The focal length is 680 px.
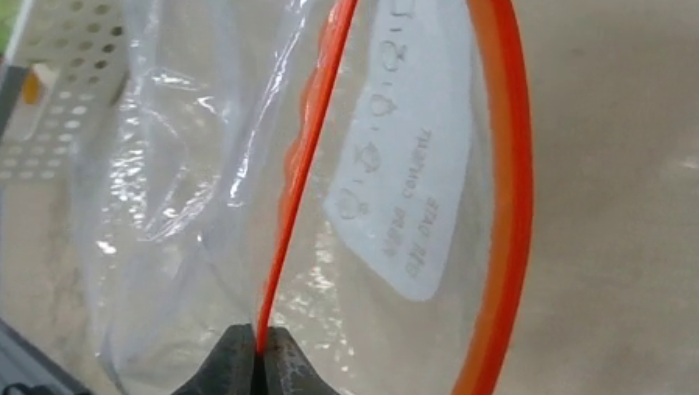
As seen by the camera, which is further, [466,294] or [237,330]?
[466,294]

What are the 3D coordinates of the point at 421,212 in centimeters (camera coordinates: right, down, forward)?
(2.4, 0.5, 24.2)

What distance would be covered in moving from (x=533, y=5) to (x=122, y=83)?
0.30 meters

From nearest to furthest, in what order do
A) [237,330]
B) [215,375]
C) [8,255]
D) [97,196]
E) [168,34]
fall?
[215,375] < [237,330] < [168,34] < [97,196] < [8,255]

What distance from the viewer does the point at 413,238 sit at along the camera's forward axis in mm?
246

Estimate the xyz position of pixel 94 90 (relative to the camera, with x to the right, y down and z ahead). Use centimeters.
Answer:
(-16.8, -7.0, 42.5)

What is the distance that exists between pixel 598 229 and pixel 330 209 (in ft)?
0.37

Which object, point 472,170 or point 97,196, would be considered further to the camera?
point 97,196

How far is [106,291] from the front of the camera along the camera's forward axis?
45.2 centimetres

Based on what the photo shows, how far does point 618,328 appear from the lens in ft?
0.64

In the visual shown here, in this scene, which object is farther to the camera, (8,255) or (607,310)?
(8,255)

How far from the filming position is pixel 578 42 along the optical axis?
0.21 metres

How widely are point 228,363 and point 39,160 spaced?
1.326ft

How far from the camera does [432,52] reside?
23.8 cm

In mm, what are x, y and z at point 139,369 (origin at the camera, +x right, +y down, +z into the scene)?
(-132, 108, 414)

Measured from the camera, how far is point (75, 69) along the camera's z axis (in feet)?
1.30

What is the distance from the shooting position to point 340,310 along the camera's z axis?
278mm

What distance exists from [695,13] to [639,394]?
101 mm

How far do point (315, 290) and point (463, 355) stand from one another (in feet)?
0.25

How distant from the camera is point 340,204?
0.905ft

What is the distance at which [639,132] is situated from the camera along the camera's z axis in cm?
19.2

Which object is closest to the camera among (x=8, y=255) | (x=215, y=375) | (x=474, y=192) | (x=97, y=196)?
(x=215, y=375)
